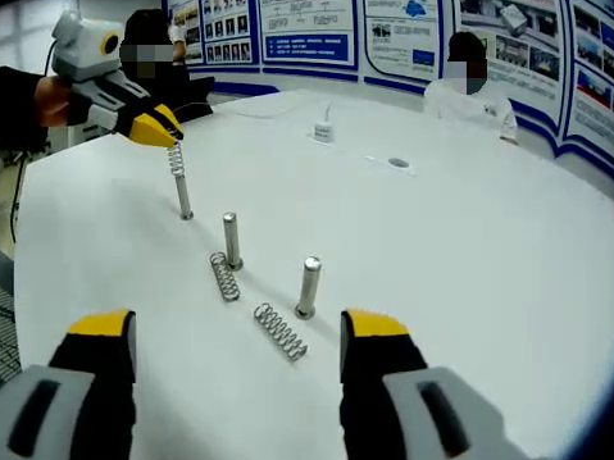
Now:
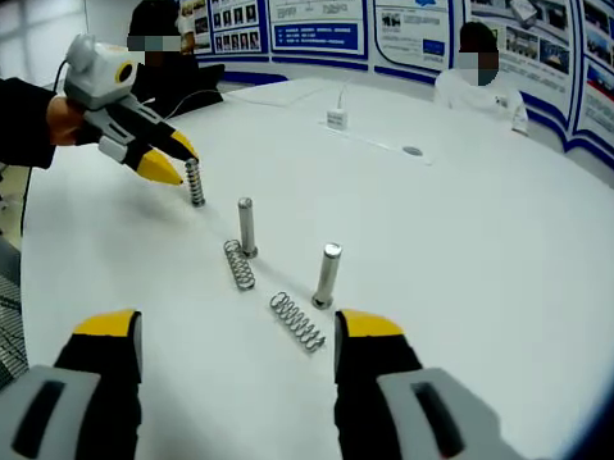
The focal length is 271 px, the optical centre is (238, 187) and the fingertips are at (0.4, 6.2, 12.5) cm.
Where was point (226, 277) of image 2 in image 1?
[212, 288]
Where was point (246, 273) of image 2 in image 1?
[232, 285]
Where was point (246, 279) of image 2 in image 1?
[231, 291]
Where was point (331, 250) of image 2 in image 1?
[311, 263]
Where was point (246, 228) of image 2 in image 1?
[231, 242]
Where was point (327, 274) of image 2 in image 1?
[308, 286]
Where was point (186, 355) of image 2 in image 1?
[176, 360]
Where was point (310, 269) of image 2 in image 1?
[293, 281]
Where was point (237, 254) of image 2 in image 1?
[223, 266]
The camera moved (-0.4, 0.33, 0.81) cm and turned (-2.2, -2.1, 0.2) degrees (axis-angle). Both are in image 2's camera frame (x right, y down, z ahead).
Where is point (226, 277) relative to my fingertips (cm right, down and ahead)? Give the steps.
In image 1: (212, 288)
Lens distortion: small
Without the rotation = (212, 288) rotated by (2.2, 2.1, -0.2) degrees = (223, 276)
Parallax in x = 223 - 226 = -3 px, too small to triangulate
Depth ≈ 22.2 cm
Right of the camera ≈ -1.1 cm
Down from the camera ≈ 7.7 cm
From the fingertips = (right, down, depth) - fingertips = (-1.1, 7.7, 22.2) - (0.4, 6.2, 12.5) = (-1.5, 1.5, 9.7) cm
Between the fingers? no
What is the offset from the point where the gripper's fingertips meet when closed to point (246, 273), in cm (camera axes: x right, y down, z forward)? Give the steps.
In image 1: (232, 285)
Lens distortion: small
Without the rotation = (232, 285) rotated by (2.2, 2.1, -0.2) degrees = (242, 273)
Parallax in x = 242 - 246 = -4 px, too small to triangulate
Depth ≈ 21.5 cm
Right of the camera ≈ 0.7 cm
Down from the camera ≈ 7.1 cm
From the fingertips = (right, down, depth) - fingertips = (0.7, 7.1, 21.5) - (0.4, 6.2, 12.5) = (0.3, 0.9, 9.0) cm
Between the fingers? no
